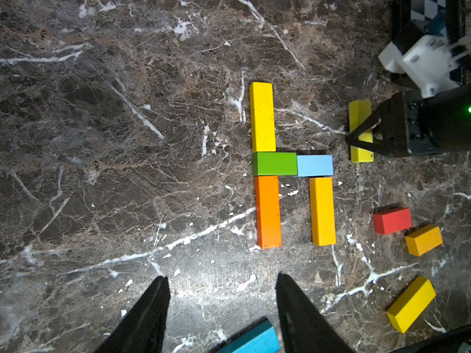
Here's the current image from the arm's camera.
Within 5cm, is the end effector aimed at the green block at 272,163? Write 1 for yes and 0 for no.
0

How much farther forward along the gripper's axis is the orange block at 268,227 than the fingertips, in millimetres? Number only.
140

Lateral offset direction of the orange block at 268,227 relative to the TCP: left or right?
right

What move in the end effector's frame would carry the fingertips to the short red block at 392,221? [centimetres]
right 27.3, down 12.0, forward 18.4

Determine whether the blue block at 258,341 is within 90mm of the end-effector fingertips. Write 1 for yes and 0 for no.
0

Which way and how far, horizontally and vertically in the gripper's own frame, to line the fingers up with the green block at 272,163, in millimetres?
right 71, down 24

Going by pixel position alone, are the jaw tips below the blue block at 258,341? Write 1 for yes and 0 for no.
0

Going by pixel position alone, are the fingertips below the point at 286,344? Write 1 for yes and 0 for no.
0

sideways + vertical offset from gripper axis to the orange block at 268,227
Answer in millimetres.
right 64, down 91

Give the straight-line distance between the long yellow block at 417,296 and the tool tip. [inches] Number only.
16.1

